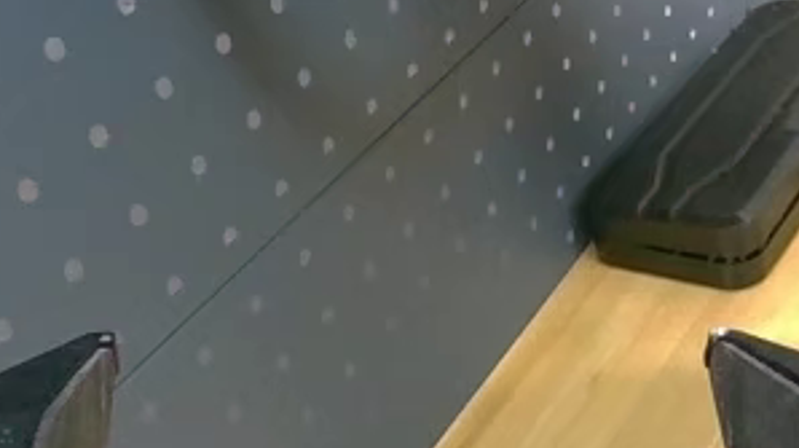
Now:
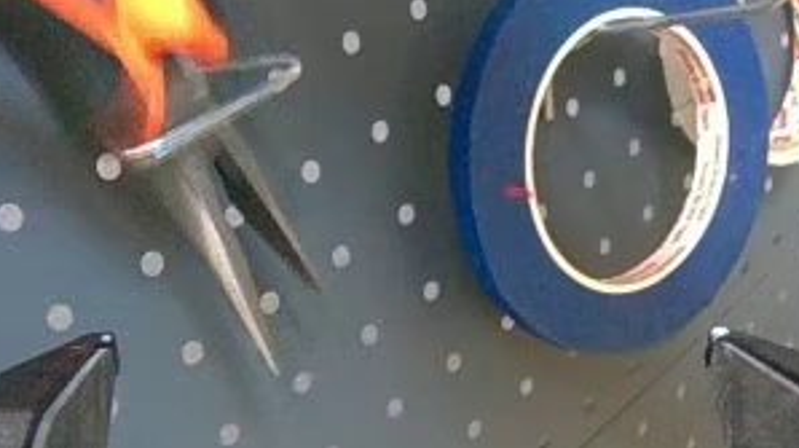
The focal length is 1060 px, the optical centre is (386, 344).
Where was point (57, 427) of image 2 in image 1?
on the gripper
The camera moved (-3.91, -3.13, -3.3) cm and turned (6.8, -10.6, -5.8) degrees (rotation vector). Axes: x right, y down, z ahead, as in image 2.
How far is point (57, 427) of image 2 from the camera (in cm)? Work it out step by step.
Same point in image 1: it moves with the camera, so can't triangulate
Estimated depth ≈ 10.4 cm
